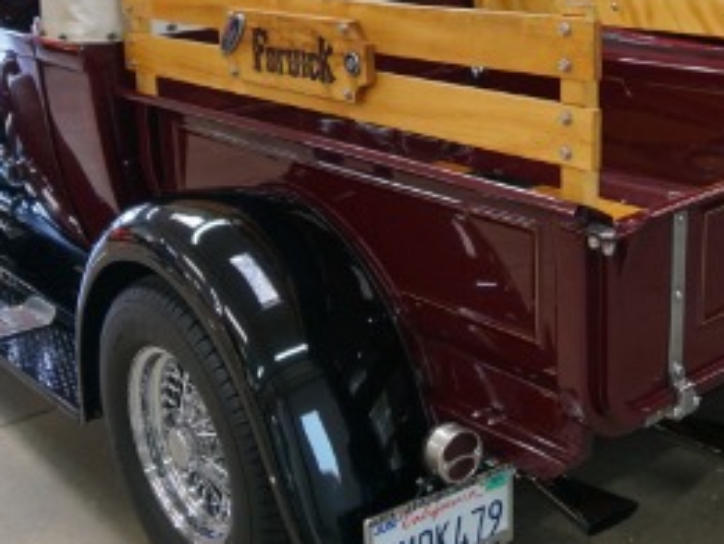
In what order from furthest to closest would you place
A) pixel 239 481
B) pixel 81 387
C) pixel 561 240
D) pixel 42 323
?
pixel 42 323
pixel 81 387
pixel 239 481
pixel 561 240

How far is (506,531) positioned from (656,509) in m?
0.86

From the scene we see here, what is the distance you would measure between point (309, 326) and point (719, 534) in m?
1.30

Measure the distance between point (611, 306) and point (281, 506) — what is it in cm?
79

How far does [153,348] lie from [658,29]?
1.78 meters

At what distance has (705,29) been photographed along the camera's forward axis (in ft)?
11.3

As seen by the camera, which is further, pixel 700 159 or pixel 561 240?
pixel 700 159

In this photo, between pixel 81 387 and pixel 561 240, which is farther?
pixel 81 387

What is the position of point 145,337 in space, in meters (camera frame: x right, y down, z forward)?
(-0.50, 0.15, 2.84)

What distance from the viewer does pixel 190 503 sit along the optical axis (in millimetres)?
2995

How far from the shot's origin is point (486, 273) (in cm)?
242

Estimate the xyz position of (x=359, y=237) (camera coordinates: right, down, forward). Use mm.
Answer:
(-5, -79, 2739)

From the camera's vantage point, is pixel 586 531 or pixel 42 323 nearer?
pixel 586 531

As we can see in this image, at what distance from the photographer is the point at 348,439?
8.21 ft

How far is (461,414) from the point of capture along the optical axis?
2622 mm

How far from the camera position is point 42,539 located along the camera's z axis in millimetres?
3237

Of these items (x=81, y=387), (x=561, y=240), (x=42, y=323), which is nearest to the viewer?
(x=561, y=240)

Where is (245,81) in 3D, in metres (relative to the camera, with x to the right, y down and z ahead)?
(-0.28, -0.46, 2.91)

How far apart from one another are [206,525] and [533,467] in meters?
0.90

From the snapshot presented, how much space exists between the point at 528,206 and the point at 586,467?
4.72 ft

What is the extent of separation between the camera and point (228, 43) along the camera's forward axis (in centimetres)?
290

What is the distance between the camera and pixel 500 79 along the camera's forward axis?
3.76 m

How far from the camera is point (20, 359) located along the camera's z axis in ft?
11.8
